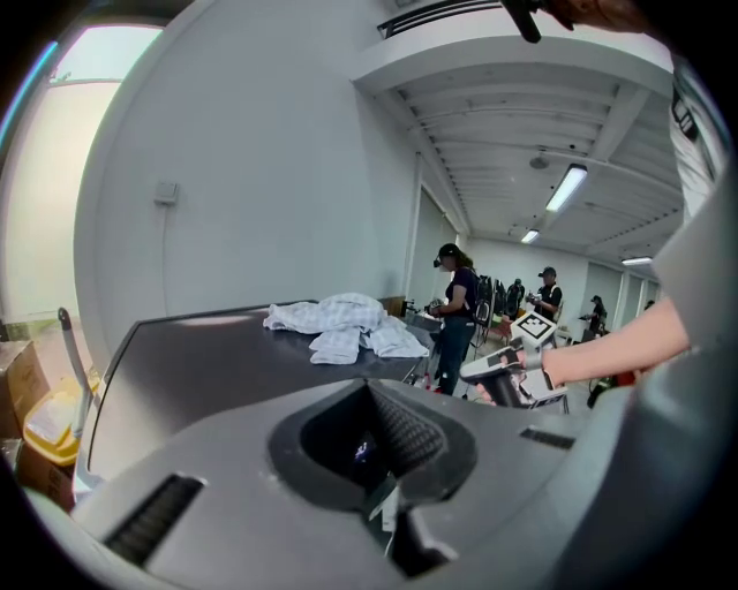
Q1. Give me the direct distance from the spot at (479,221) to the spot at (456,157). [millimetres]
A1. roughly 2473 millimetres

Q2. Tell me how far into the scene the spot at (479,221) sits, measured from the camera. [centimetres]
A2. Around 357.0 centimetres.

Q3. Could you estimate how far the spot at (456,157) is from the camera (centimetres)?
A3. About 167.4 centimetres from the camera.

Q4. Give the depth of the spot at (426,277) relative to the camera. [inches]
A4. About 107.5 inches from the camera.

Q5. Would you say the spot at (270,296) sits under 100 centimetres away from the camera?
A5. Yes.

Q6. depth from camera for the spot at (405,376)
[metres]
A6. Maybe 0.265 metres.

